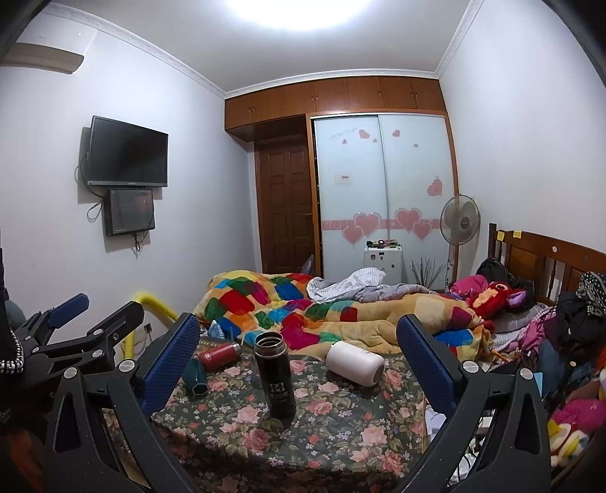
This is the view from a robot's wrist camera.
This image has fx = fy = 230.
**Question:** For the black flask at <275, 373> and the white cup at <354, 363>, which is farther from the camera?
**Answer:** white cup

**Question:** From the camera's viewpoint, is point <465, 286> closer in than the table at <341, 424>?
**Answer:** No

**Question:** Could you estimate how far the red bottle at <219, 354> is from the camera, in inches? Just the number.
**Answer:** 23.5

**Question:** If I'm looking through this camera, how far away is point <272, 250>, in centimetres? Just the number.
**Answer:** 328.1

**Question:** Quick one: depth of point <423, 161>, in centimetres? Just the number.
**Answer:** 202.5

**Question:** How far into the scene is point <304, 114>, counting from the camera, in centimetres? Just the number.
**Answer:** 225.3

